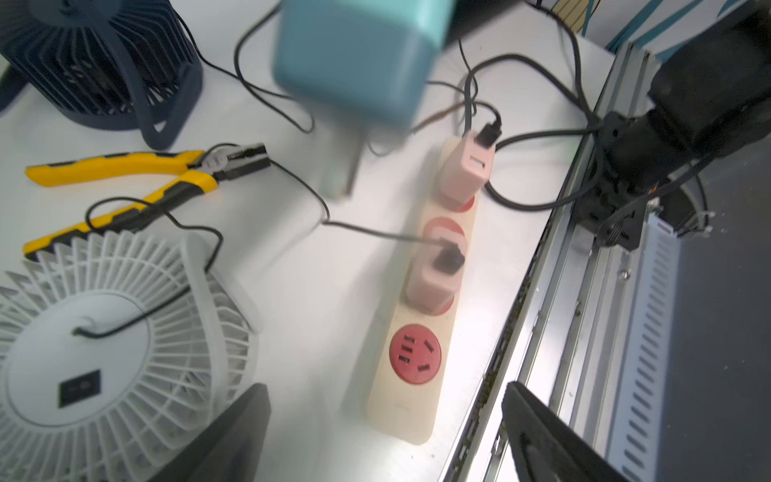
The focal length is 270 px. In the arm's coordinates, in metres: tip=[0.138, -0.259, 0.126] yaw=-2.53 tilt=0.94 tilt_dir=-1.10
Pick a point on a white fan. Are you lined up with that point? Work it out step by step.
White fan: pixel (105, 404)
Spot straight below the gripper: (355, 386)
Gap right in the picture ≈ -0.120 m
Gap up in the picture ≈ -0.006 m
Picture right, in the arm's axes = (cos(yaw), sin(yaw)) = (cos(-2.53), sin(-2.53)) = (-0.819, -0.574)
Picture up, in the arm's axes = (-sin(yaw), cos(yaw)) = (0.574, -0.819)
Move = gap right * picture right + gap up * picture up = -0.120 * (-0.819, -0.574) + (-0.006) * (0.574, -0.819) = (0.095, 0.074) m
Goal = tip + move = (0.138, -0.259) + (0.095, 0.074) = (0.233, -0.185) m
Distance to move = sqrt(0.095^2 + 0.074^2) = 0.120 m
Lined up (within 0.02 m)? 0.120 >= 0.02, so no
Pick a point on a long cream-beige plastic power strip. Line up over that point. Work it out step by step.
Long cream-beige plastic power strip: pixel (402, 405)
Spot straight below the gripper: (355, 386)
Gap right in the picture ≈ 0.028 m
Gap up in the picture ≈ -0.010 m
Picture right, in the arm's axes = (cos(yaw), sin(yaw)) = (cos(-2.53), sin(-2.53)) = (-0.819, -0.574)
Picture up, in the arm's axes = (-sin(yaw), cos(yaw)) = (0.574, -0.819)
Move = gap right * picture right + gap up * picture up = 0.028 * (-0.819, -0.574) + (-0.010) * (0.574, -0.819) = (-0.029, -0.008) m
Goal = tip + move = (0.138, -0.259) + (-0.029, -0.008) = (0.109, -0.267) m
Distance to move = sqrt((-0.029)^2 + (-0.008)^2) = 0.030 m
Lined up already (within 0.02 m)? 0.030 >= 0.02, so no
